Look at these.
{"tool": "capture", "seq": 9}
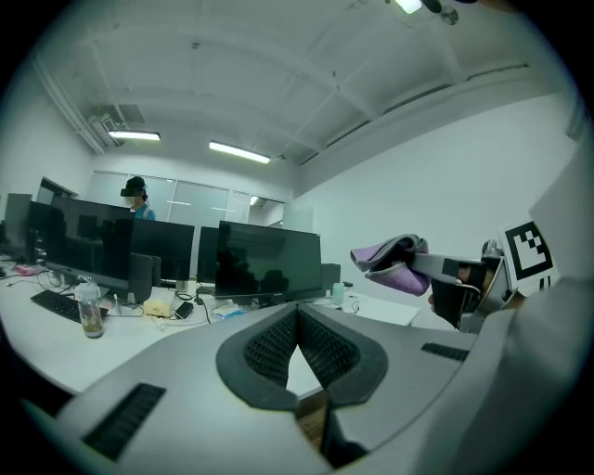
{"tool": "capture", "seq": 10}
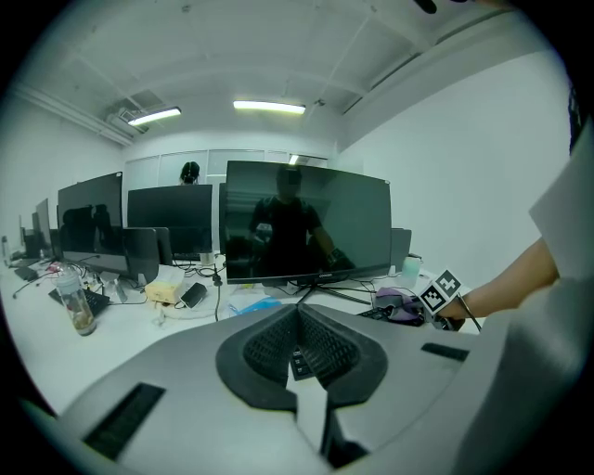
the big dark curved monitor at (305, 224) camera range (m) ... 0.43
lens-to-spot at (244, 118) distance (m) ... 2.46
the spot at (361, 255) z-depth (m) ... 0.49
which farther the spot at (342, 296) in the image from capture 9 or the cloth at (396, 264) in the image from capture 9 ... spot at (342, 296) in the image from capture 9
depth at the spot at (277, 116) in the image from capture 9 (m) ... 2.38
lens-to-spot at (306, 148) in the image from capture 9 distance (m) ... 3.44
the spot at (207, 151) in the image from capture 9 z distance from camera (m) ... 2.75
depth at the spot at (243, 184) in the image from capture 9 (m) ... 3.23
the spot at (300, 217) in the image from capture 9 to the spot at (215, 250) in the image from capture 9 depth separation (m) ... 2.54
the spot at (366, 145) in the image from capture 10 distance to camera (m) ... 2.19
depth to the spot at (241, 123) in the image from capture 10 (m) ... 2.48
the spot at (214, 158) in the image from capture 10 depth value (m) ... 2.56
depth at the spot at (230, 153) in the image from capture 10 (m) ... 2.62
